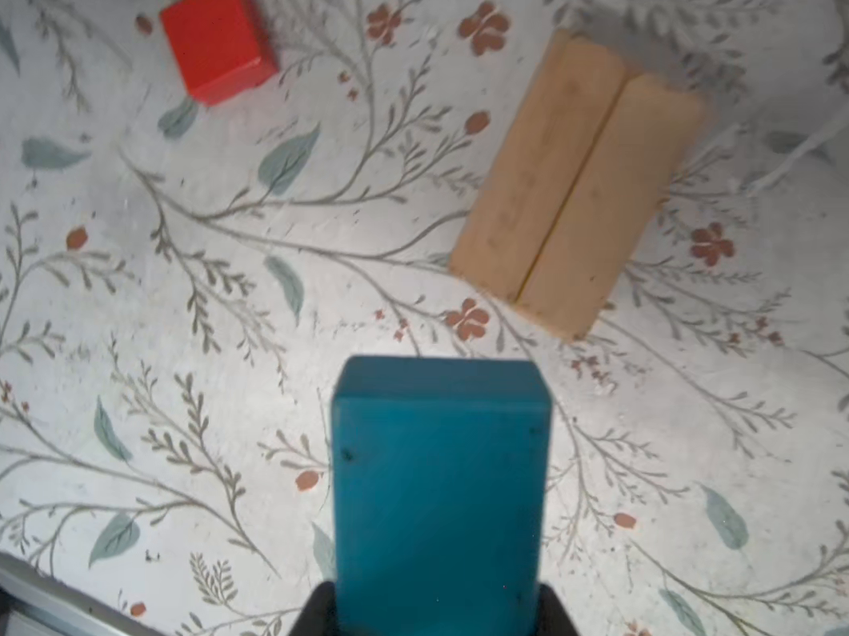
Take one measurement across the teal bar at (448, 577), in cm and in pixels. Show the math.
Actual span ≈ 2.8 cm
Edges: (337, 577), (536, 577)
Span in the image = 536 − 337 = 199 px
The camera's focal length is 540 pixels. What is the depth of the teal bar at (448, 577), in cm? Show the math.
Distance = focal length × actual span / span in the image = 540 × 2.8 / 199 = 7.6 cm
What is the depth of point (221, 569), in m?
0.234
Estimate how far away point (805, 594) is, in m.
0.198
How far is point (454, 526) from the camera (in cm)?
7.3
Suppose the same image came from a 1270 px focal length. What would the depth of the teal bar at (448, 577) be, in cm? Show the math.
Distance = focal length × actual span / span in the image = 1270 × 2.8 / 199 = 17.9 cm
